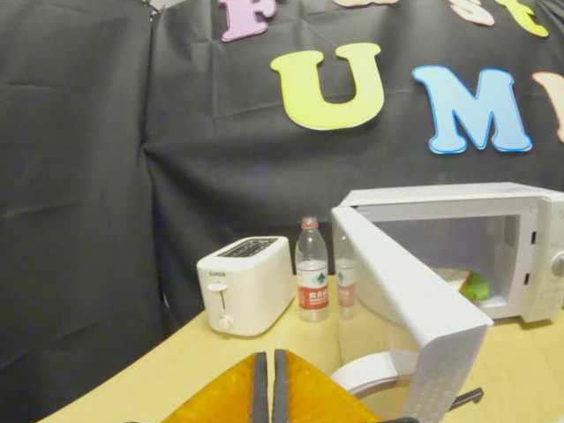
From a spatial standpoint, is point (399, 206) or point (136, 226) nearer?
point (399, 206)

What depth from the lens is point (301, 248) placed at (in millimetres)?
578

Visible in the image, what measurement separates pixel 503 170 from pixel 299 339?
0.795 meters

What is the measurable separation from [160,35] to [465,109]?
1.178 m

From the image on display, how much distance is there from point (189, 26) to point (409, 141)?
3.229ft

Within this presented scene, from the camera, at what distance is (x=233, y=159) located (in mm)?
838

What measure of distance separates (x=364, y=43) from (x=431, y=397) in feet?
3.169

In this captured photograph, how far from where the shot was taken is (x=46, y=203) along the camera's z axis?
548mm

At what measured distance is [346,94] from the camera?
0.762m

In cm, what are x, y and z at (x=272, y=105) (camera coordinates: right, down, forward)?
(-2.6, -36.6, 80.3)

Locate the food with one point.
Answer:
[475,285]

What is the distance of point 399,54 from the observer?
2.304 ft

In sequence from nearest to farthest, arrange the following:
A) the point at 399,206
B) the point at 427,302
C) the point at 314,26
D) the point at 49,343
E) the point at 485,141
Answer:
the point at 427,302 < the point at 399,206 < the point at 49,343 < the point at 485,141 < the point at 314,26

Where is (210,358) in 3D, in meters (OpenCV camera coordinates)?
(-0.129, 0.306, 0.443)

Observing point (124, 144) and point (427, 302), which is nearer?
point (427, 302)

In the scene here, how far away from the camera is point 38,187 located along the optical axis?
0.527m

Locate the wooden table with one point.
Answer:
[551,362]

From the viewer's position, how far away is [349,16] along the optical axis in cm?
73.6

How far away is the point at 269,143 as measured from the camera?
0.807m

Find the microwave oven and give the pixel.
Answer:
(529, 252)
